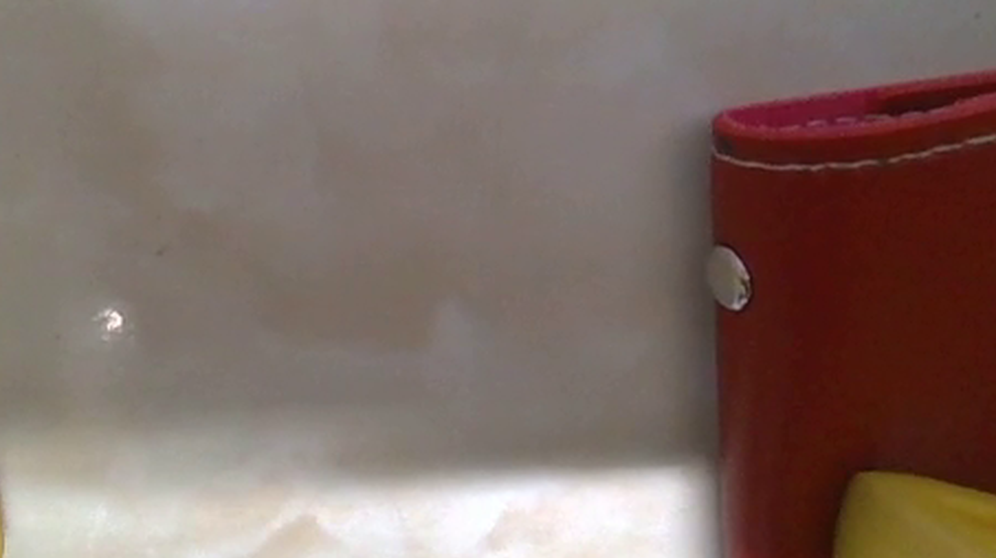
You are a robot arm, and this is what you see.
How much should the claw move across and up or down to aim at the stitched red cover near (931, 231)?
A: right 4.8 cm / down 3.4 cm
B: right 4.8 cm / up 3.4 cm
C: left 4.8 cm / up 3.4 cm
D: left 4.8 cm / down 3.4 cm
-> B: right 4.8 cm / up 3.4 cm
